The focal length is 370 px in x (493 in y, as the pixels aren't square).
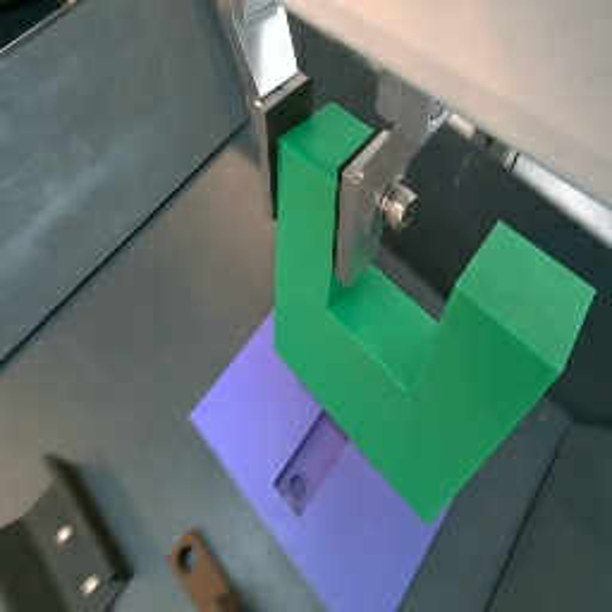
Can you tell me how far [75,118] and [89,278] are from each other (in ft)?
0.514

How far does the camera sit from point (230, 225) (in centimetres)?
52.6

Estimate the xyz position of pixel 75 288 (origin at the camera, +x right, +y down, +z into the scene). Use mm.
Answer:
(-297, -17, 492)

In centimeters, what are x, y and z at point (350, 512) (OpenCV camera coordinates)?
(4.7, 14.4, 34.4)

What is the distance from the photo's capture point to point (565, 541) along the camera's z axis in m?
0.349

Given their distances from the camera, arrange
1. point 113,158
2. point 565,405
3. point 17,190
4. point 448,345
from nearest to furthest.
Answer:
point 448,345, point 565,405, point 17,190, point 113,158

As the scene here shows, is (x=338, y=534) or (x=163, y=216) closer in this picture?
(x=338, y=534)

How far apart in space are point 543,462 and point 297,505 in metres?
0.274

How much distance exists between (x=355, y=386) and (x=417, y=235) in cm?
34.5

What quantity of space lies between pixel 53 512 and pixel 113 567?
10.2cm

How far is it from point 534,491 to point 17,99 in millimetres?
685

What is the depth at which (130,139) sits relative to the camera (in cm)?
51.1

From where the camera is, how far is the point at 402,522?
33.9 centimetres

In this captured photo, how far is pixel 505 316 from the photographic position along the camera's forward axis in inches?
3.92

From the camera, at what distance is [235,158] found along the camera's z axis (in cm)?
57.0

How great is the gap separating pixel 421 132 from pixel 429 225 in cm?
37.4

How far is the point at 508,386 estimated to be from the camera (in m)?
0.106

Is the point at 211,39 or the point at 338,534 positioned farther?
the point at 211,39

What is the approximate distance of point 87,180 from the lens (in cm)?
48.9

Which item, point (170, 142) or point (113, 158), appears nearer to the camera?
point (113, 158)

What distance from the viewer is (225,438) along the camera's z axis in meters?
0.370

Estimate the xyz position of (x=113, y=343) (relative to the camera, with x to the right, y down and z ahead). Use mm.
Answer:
(-234, 36, 468)

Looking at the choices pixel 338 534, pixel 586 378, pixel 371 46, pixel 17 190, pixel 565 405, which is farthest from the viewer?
pixel 17 190
